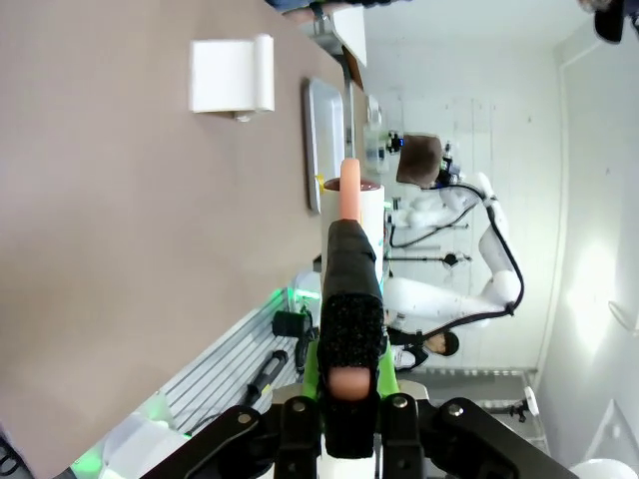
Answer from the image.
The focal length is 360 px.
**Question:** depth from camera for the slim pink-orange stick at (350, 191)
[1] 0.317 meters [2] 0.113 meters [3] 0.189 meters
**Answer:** [3]

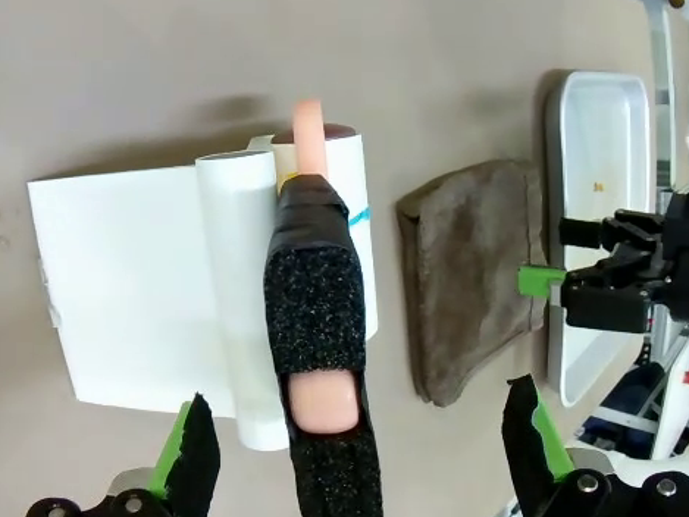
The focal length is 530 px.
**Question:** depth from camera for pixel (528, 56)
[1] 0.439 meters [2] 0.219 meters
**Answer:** [1]

